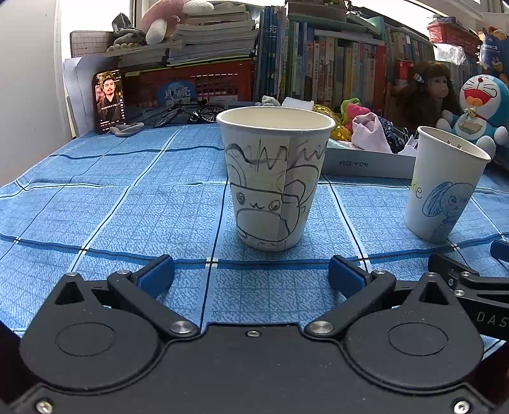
Operator: With the camera at the origin and axes x right, y up, z backward, what are the coordinates of the doll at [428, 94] in m?
Robot: [0.450, 0.276, -0.439]
Operator: How many m is the paper cup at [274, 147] from the camera along each axis? The axes are x right, y up, z backward; give signed x, y, z.
Robot: [0.011, 0.029, -0.124]
Operator: Where would the white fluffy plush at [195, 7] be in the camera's coordinate system (x right, y up, z backward)? Give x, y, z in m.
Robot: [-0.139, 0.467, -0.419]
